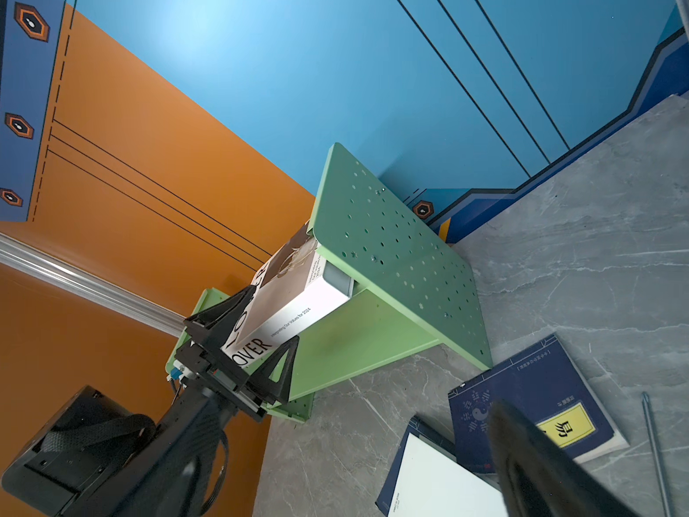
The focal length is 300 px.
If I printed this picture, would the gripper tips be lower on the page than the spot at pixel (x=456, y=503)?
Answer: No.
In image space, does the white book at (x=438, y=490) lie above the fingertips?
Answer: No.
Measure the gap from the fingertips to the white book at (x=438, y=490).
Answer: 38.7 centimetres.
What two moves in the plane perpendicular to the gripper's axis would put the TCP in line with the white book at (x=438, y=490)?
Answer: Right: 11.4 centimetres / down: 34.2 centimetres.
